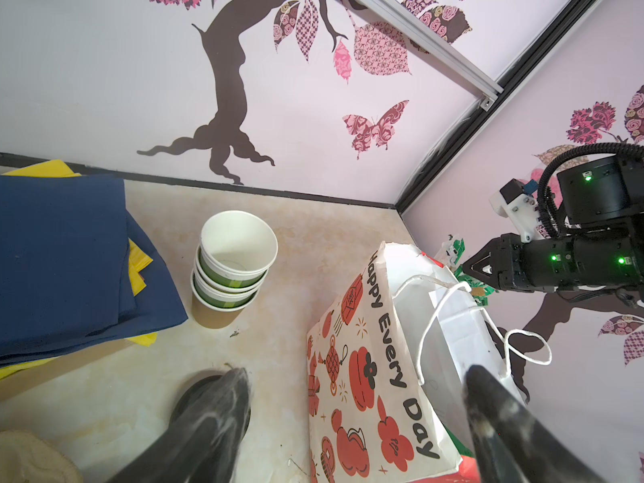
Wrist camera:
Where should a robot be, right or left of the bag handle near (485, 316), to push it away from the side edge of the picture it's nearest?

right

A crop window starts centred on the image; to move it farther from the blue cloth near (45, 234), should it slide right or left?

right

